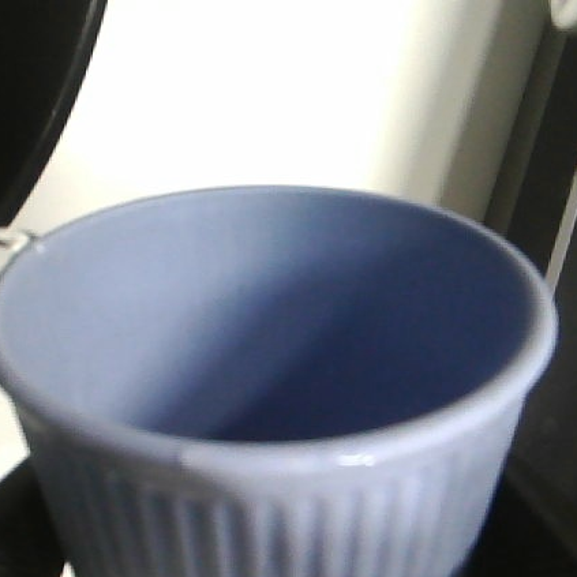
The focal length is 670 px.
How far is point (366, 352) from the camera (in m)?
0.138
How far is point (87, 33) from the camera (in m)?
0.185
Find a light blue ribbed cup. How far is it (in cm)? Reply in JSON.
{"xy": [269, 382], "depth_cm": 14.7}
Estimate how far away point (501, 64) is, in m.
0.409
